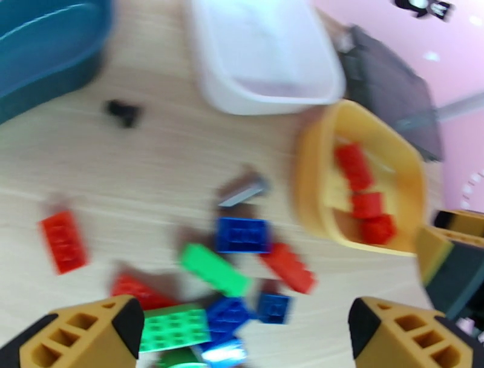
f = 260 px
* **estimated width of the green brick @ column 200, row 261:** 0.024 meters.
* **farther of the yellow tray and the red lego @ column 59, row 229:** The yellow tray.
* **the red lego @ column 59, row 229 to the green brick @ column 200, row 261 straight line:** 0.124 meters.
